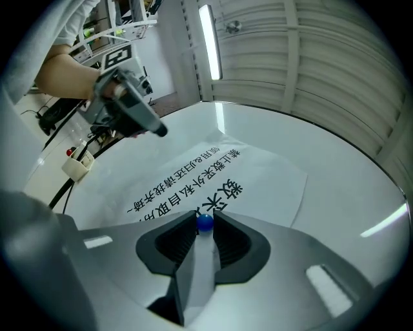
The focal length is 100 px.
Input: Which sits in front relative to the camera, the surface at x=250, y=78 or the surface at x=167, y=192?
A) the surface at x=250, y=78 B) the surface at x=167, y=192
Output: B
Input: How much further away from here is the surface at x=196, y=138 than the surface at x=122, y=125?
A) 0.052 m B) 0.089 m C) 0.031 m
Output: B
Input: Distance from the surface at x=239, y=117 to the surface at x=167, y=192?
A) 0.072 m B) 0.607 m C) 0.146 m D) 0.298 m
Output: D
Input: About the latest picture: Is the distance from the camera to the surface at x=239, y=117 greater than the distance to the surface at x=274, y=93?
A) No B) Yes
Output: A
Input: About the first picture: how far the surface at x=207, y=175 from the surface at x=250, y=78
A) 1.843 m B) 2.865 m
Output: A
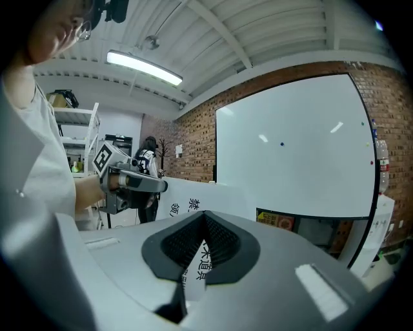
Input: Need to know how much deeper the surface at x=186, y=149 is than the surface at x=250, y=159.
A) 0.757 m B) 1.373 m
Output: B
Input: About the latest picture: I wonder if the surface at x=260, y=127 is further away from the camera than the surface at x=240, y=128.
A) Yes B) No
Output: B
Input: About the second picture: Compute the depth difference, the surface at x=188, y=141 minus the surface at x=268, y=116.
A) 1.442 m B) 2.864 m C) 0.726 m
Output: A
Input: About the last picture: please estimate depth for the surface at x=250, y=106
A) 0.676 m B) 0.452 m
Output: A
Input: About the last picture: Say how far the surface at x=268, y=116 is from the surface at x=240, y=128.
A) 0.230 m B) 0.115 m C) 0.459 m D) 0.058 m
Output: A
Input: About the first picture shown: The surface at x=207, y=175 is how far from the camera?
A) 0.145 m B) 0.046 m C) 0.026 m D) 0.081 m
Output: A
